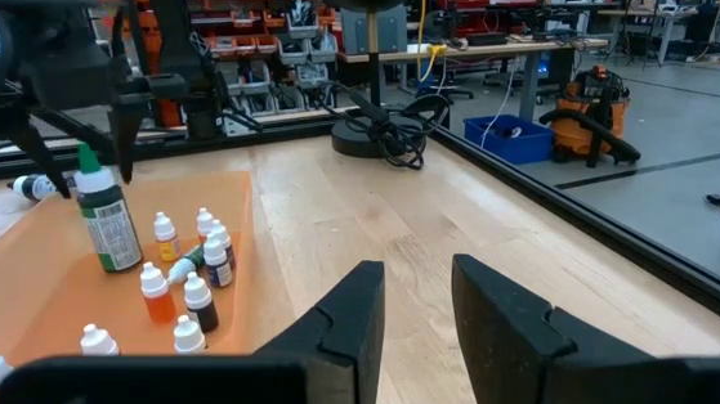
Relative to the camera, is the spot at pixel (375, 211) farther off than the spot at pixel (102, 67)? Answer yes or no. yes
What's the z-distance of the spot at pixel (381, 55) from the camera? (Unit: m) Its depth is about 2.240m.
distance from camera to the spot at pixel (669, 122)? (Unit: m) I'd estimate 3.226m.
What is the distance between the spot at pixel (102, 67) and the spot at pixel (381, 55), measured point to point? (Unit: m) I get 2.074m.
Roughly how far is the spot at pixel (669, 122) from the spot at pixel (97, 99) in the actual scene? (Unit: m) Around 4.011m, point to point.
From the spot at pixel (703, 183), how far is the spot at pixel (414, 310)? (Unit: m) I'd say 2.749m.
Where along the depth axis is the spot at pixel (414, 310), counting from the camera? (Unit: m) Depth: 0.322m.
